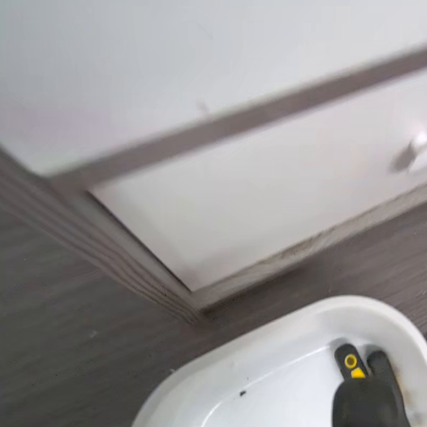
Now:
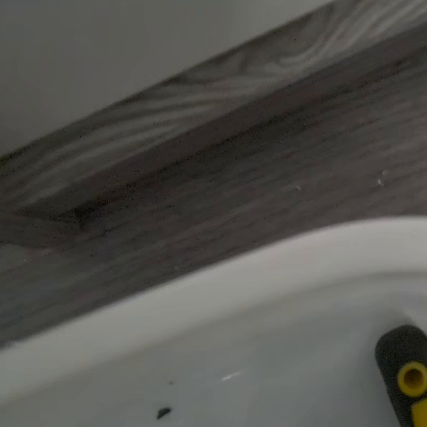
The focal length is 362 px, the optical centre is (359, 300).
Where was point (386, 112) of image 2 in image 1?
[331, 265]
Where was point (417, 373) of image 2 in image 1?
[351, 359]
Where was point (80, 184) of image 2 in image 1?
[222, 298]
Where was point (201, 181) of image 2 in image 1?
[258, 295]
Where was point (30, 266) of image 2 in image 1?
[181, 335]
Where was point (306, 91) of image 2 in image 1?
[302, 261]
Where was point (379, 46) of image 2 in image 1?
[327, 246]
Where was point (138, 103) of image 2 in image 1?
[247, 270]
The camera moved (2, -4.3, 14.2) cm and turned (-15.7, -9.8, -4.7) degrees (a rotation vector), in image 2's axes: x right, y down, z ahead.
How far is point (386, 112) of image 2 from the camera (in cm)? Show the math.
Match in image 1: (331, 265)
Lens distortion: small, but non-square pixels can throw off triangulation
Depth ≈ 9.8 cm
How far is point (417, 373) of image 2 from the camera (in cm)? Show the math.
Match in image 1: (351, 359)
Lens distortion: small
Without the rotation = (351, 359) rotated by (15.7, 9.8, 4.7) degrees = (413, 261)
Shift in y = 261 - 373 = -112 px
Pixels from centre = 261 - 300 = -39 px
Depth = (focal length · move down - pixels from centre · move ahead) / shift = (362 · (-4.3) - (-39) · 14.2) / (-112) = (-1556.6 - (-553.8)) / (-112) = -1002.8 / (-112) = 9.0 cm
